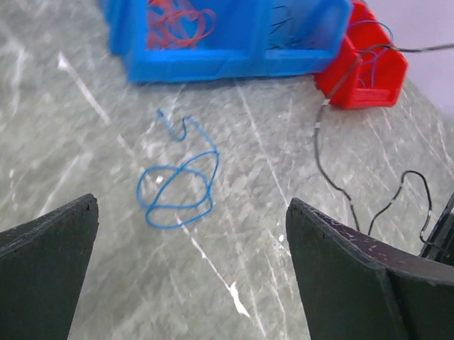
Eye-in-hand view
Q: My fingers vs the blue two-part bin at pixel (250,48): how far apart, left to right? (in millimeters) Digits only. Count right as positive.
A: +57
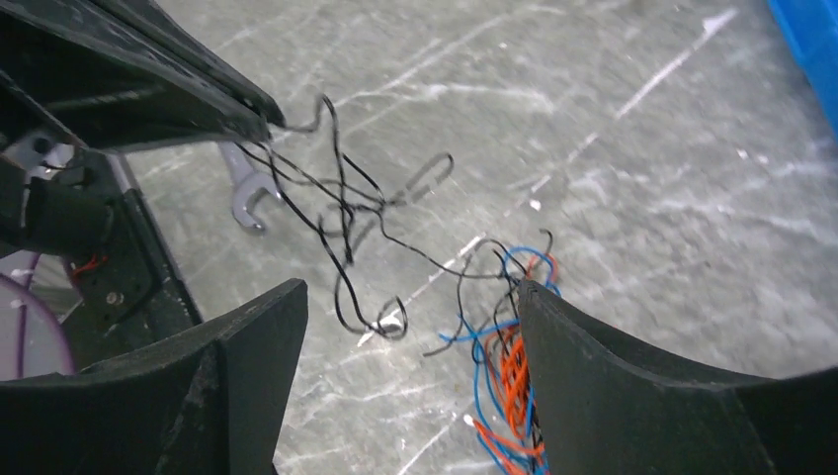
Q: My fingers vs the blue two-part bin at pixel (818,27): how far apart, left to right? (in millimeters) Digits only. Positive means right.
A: +201
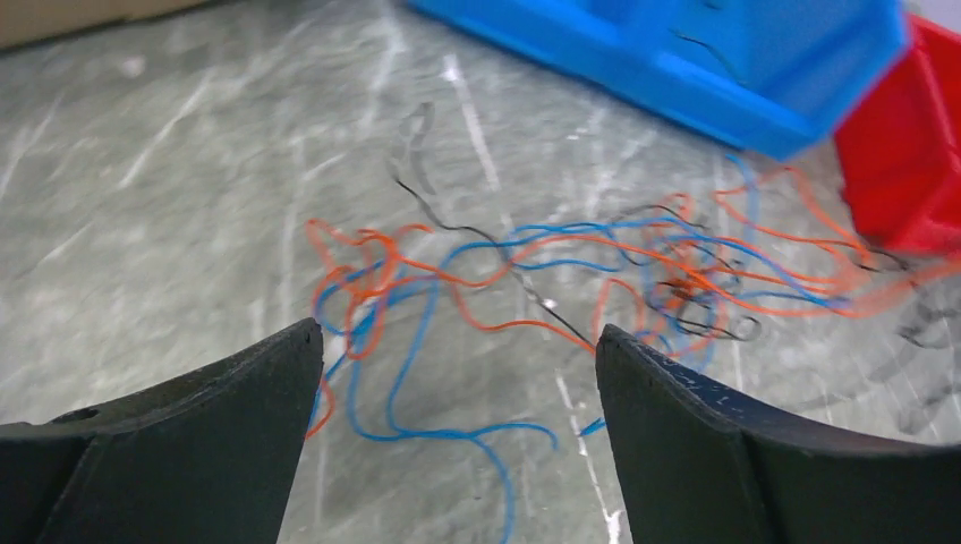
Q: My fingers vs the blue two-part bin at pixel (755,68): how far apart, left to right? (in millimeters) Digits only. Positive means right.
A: +233
